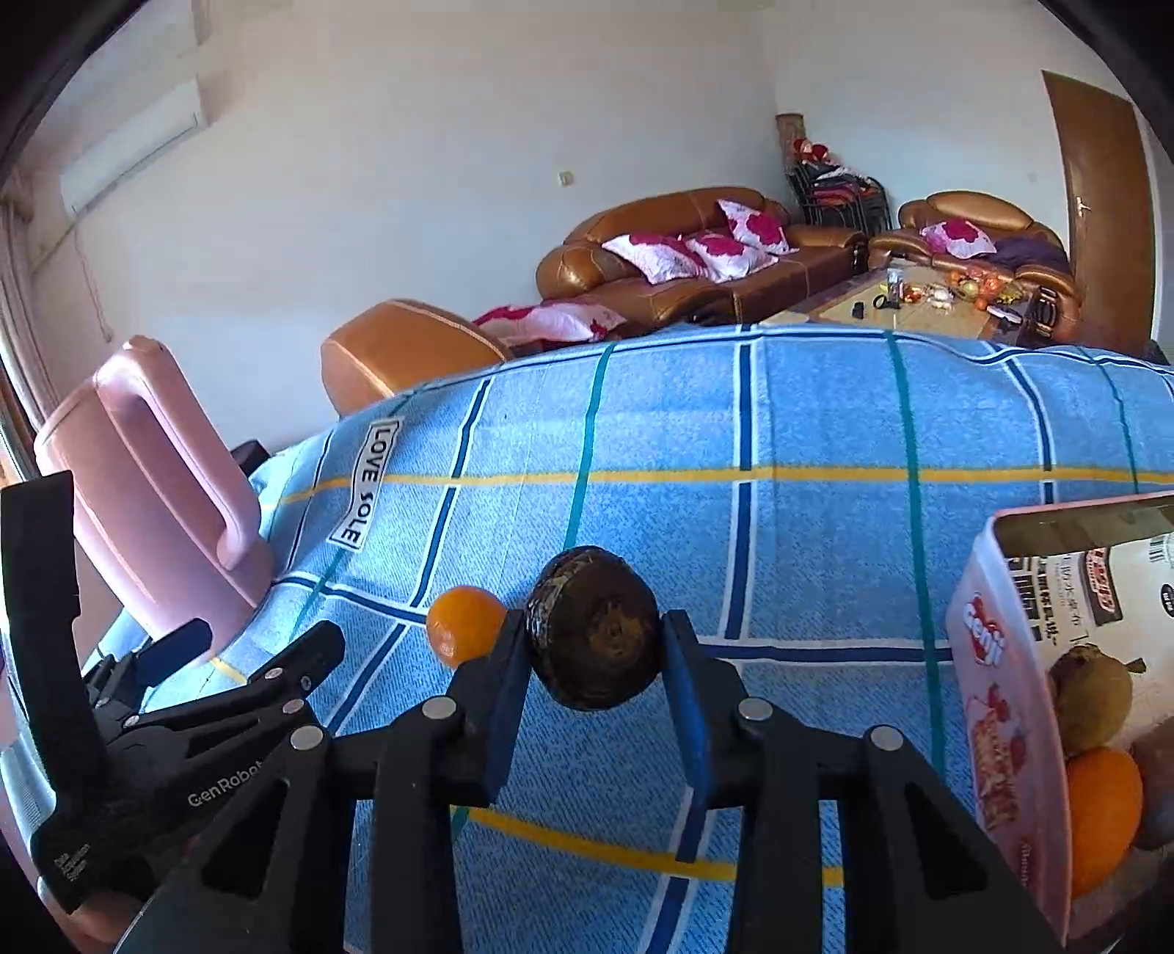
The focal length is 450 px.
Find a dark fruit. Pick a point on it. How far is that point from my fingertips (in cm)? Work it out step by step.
Where the fingertips would meet: pixel (595, 629), depth: about 12.9 cm
Dark fruit: pixel (594, 638), depth: about 10.4 cm
Forward = object depth - fingertip depth = 10.4 - 12.9 = -2.5 cm
Right of the fingertips: about -0.1 cm
Down from the fingertips: about -0.5 cm
Straight-line distance = sqrt(forward^2 + right^2 + down^2) = sqrt((-2.5)^2 + (-0.1)^2 + (-0.5)^2) = 2.6 cm
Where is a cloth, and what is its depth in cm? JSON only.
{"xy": [807, 439], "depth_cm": 18.2}
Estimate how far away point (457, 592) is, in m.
0.175
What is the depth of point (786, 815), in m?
0.048
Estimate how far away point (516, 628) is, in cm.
10.6
